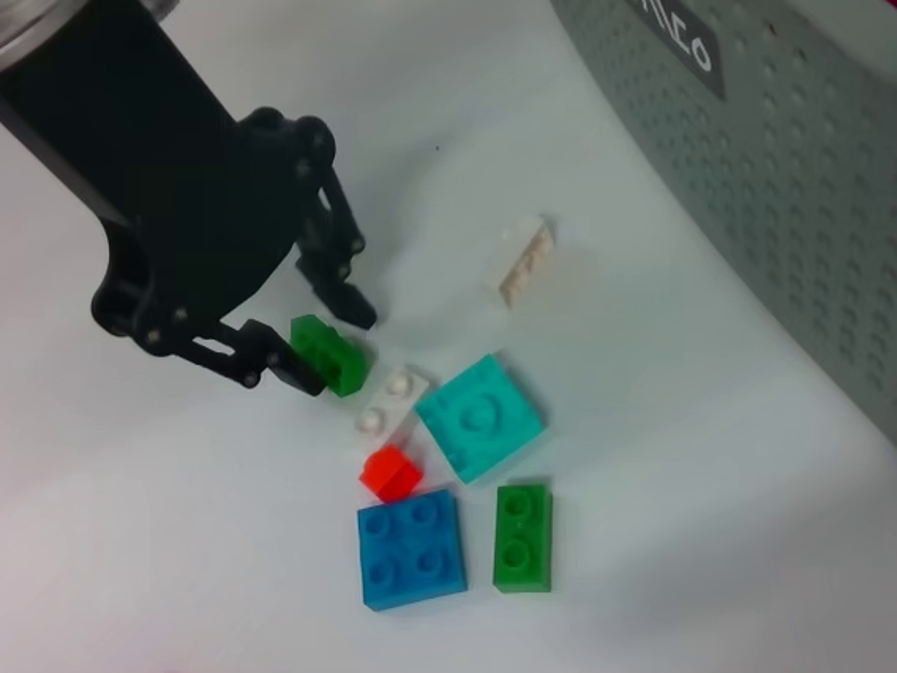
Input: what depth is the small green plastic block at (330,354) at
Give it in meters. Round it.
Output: 0.34 m or so.
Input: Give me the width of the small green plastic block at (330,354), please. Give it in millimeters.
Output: My estimate is 16 mm.
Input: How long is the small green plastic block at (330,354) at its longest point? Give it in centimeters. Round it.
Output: Roughly 3 cm at its longest.
